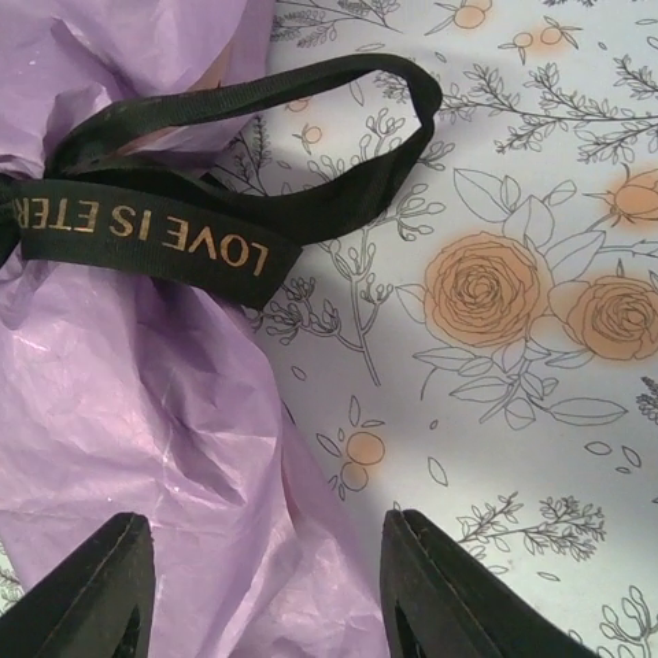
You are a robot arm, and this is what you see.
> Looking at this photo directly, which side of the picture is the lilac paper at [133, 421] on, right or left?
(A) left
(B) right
(A) left
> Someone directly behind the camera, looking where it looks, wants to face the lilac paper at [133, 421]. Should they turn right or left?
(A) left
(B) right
(A) left
